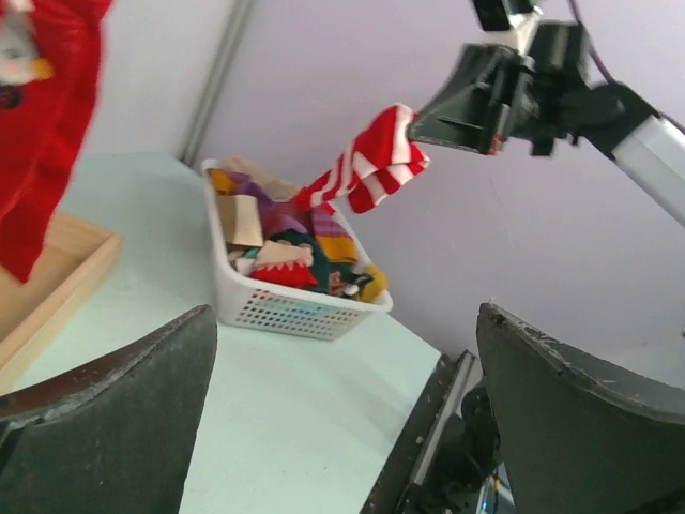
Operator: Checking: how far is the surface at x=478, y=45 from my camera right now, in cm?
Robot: It's 43.9 centimeters away.
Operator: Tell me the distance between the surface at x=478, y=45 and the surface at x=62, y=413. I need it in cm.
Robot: Around 46.7 centimeters.
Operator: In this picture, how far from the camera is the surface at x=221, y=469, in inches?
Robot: About 17.8 inches.
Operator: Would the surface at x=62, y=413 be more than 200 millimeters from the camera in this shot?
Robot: no
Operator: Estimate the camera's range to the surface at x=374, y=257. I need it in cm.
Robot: 92.3 centimeters or so.
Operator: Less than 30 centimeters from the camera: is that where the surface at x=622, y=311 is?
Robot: no
